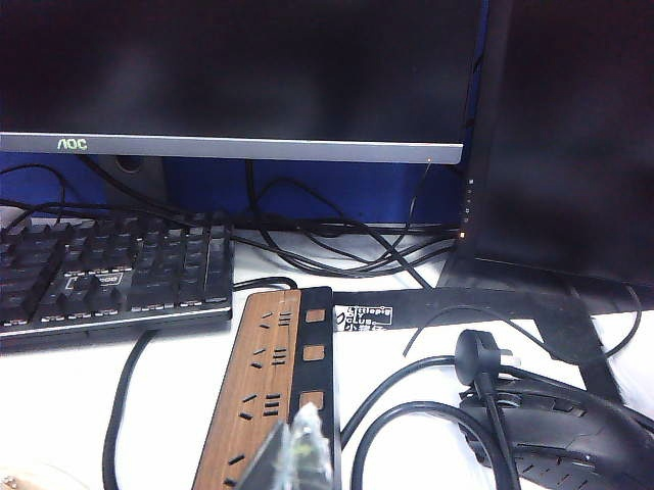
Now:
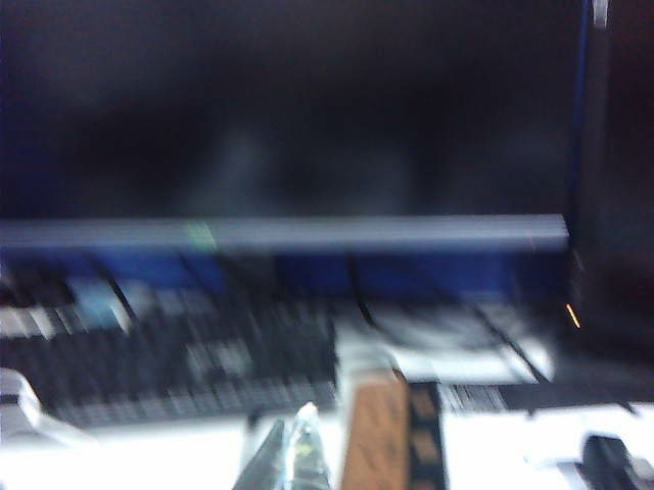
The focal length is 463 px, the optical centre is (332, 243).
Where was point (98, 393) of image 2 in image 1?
out of view
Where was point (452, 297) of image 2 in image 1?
[352, 222]
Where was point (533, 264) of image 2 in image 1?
[431, 195]
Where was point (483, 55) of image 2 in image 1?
out of view
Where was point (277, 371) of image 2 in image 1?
[165, 290]
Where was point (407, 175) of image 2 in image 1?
[310, 83]
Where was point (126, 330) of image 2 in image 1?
out of view
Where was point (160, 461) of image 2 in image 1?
[29, 386]
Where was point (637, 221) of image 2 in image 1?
[526, 144]
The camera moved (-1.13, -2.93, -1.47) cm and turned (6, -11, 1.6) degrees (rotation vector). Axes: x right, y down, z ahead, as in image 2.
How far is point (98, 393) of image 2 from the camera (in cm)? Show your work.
In image 1: out of view, so can't triangulate
Depth by eye ≈ 39.6 cm
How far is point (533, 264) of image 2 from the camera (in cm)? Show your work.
In image 1: (431, 195)
Lens distortion: small
Corrected for the turn = (431, 195) rotated by (-6, 11, -1.6) degrees = (528, 238)
Disparity in y = 238 − 264 = -26 px
Pixels from centre = 238 − 243 = -5 px
Depth = (focal length × move down − pixels from centre × move ahead) ÷ disparity = (463 × (-2.93) − (-5) × (-1.47)) ÷ (-26) = (-1356.59 − 7.35) ÷ (-26) = -1363.94 ÷ (-26) = 52.5 cm
